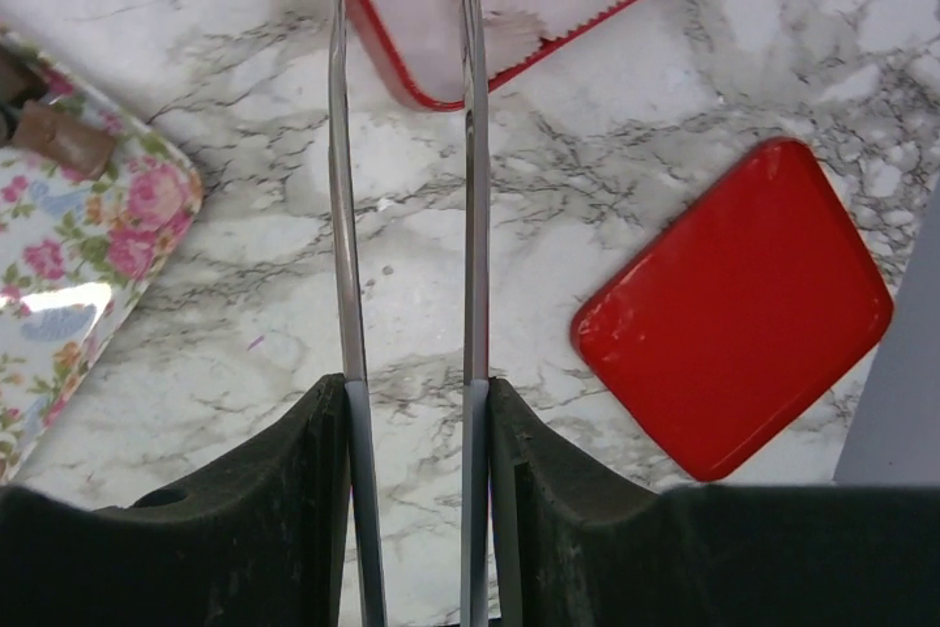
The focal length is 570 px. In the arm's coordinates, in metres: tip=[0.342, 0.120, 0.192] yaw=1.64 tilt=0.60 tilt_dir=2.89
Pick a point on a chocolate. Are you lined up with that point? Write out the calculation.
Chocolate: pixel (69, 143)
Where the gripper would land, going straight down: (366, 257)
Error right in the picture ≈ -0.129 m
Error up in the picture ≈ 0.063 m
Picture right, in the arm's axes = (cos(yaw), sin(yaw)) = (cos(1.64), sin(1.64)) = (-0.069, 0.998)
Picture up, in the arm's axes = (-sin(yaw), cos(yaw)) = (-0.998, -0.069)
Move = error right × picture right + error up × picture up = -0.129 × (-0.069, 0.998) + 0.063 × (-0.998, -0.069) = (-0.054, -0.133) m
Target = tip + move = (0.342, 0.120) + (-0.054, -0.133) = (0.288, -0.013) m
Distance to move = √((-0.054)² + (-0.133)²) = 0.144 m
Lined up (within 0.02 m)? 0.144 ≥ 0.02, so no
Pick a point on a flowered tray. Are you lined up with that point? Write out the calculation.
Flowered tray: pixel (31, 248)
Where the gripper would land, going straight down: (366, 257)
Error right in the picture ≈ -0.162 m
Error up in the picture ≈ 0.014 m
Picture right, in the arm's axes = (cos(yaw), sin(yaw)) = (cos(1.64), sin(1.64)) = (-0.069, 0.998)
Picture up, in the arm's axes = (-sin(yaw), cos(yaw)) = (-0.998, -0.069)
Move = error right × picture right + error up × picture up = -0.162 × (-0.069, 0.998) + 0.014 × (-0.998, -0.069) = (-0.003, -0.163) m
Target = tip + move = (0.342, 0.120) + (-0.003, -0.163) = (0.339, -0.043) m
Distance to move = √((-0.003)² + (-0.163)²) = 0.163 m
Lined up (within 0.02 m)? 0.163 ≥ 0.02, so no
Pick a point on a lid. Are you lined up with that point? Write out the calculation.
Lid: pixel (743, 312)
Where the gripper would land, going straight down: (366, 257)
Error right in the picture ≈ 0.248 m
Error up in the picture ≈ -0.051 m
Picture right, in the arm's axes = (cos(yaw), sin(yaw)) = (cos(1.64), sin(1.64)) = (-0.069, 0.998)
Picture up, in the arm's axes = (-sin(yaw), cos(yaw)) = (-0.998, -0.069)
Move = error right × picture right + error up × picture up = 0.248 × (-0.069, 0.998) + (-0.051) × (-0.998, -0.069) = (0.034, 0.251) m
Target = tip + move = (0.342, 0.120) + (0.034, 0.251) = (0.376, 0.371) m
Distance to move = √(0.034² + 0.251²) = 0.253 m
Lined up (within 0.02 m)? 0.253 ≥ 0.02, so no
